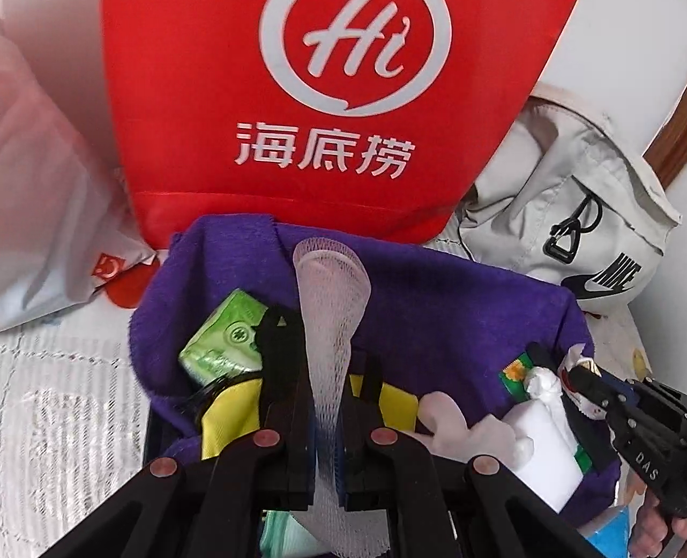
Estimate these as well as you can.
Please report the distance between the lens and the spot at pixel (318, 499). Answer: Somewhere near 3.8in.
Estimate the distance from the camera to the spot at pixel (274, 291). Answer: About 7.8in from the camera.
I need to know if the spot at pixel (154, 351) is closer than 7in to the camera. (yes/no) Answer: Yes
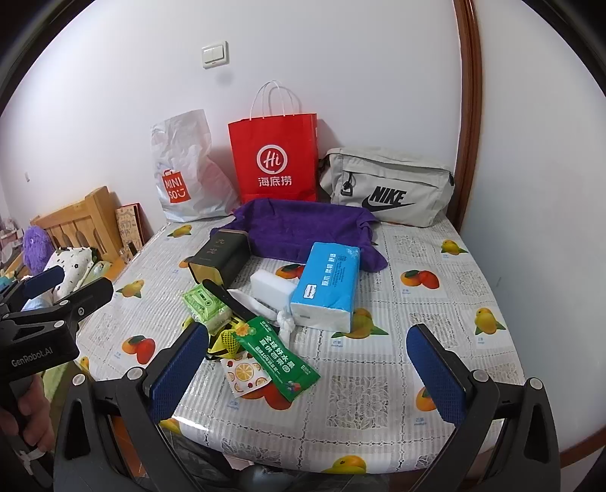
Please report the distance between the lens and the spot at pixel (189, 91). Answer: Somewhere near 22.1in.
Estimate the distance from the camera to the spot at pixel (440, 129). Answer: About 23.3in from the camera.
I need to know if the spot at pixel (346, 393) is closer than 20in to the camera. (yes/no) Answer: Yes
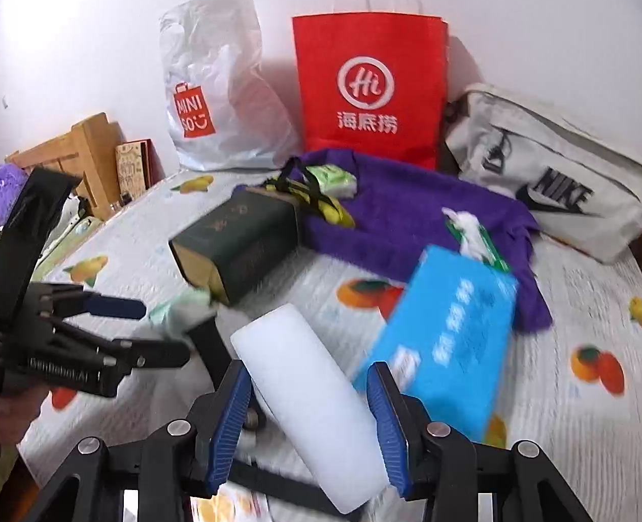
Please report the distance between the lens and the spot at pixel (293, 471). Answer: Somewhere near 6.8in.
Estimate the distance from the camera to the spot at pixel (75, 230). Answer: About 36.6in from the camera.
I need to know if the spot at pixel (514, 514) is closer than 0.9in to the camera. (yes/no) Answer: No
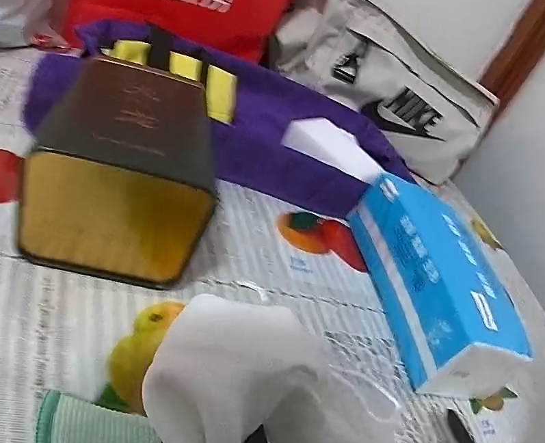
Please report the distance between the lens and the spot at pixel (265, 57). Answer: Somewhere near 21.1in.
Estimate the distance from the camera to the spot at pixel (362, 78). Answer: About 19.5in from the camera.
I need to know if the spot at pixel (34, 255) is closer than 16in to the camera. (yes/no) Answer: Yes
